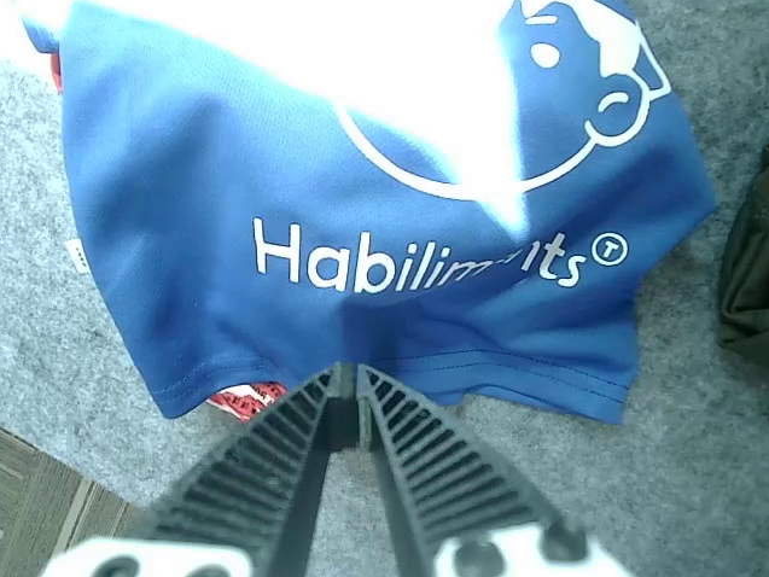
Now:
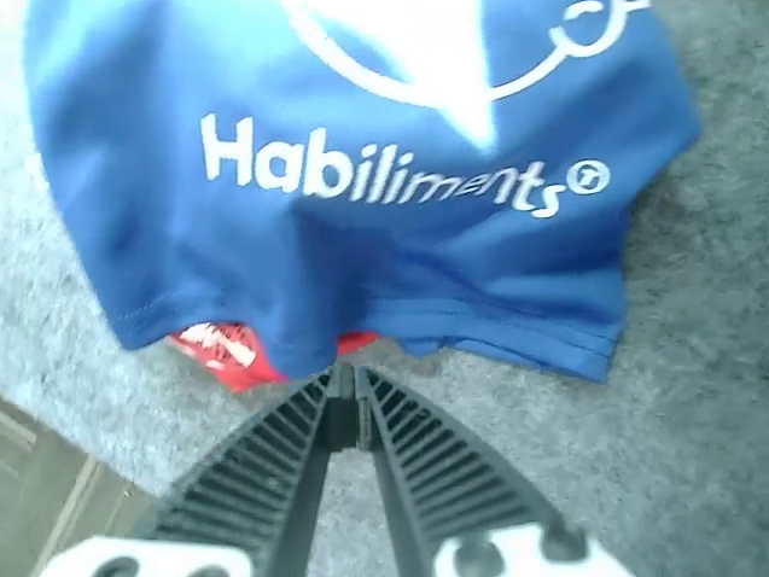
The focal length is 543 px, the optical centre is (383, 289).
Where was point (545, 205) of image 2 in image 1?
[567, 274]
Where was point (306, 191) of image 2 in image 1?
[355, 288]
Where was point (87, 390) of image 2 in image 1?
[122, 441]
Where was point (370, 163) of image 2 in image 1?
[411, 260]
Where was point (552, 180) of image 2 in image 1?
[574, 251]
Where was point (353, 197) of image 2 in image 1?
[396, 288]
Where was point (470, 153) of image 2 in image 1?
[502, 240]
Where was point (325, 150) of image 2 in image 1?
[369, 253]
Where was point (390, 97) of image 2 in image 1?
[430, 197]
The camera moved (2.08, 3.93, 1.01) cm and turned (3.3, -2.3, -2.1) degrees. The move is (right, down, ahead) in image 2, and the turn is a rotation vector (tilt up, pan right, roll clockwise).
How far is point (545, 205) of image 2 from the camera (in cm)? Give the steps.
Same point in image 1: (567, 274)
Lens distortion: small
Without the rotation = (567, 274) rotated by (-3.3, 2.3, 2.1) degrees = (592, 313)
Parallax in y = 313 - 205 = 108 px
Pixels from centre = 313 - 289 = 24 px
Depth = (focal length * move down - pixels from centre * move ahead) / parallax = (543 * 3.93 - 24 * 1.01) / 108 = (2133.99 - 24.24) / 108 = 2109.75 / 108 = 19.5 cm
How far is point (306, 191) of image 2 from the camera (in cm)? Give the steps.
Same point in image 1: (355, 288)
Lens distortion: small
Without the rotation = (355, 288) rotated by (-3.3, 2.3, 2.1) degrees = (376, 319)
Parallax in y = 319 - 191 = 128 px
Pixels from centre = 319 - 289 = 30 px
Depth = (focal length * move down - pixels from centre * move ahead) / parallax = (543 * 3.93 - 30 * 1.01) / 128 = (2133.99 - 30.3) / 128 = 2103.69 / 128 = 16.4 cm
